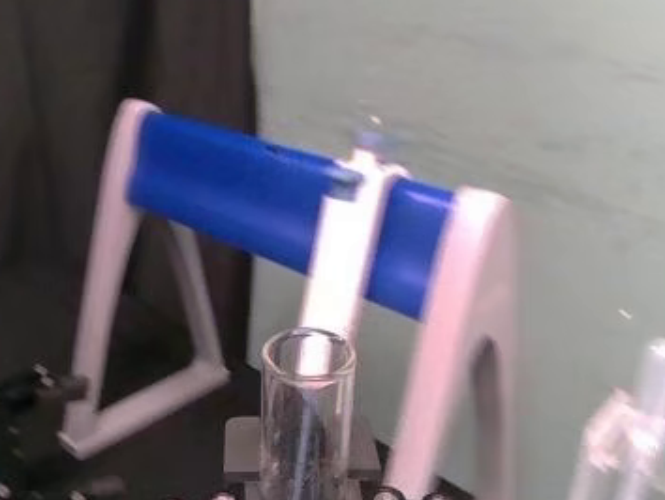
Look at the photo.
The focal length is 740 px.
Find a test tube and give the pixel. x=309, y=433
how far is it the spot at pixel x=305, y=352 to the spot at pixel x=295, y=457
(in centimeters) 2.0
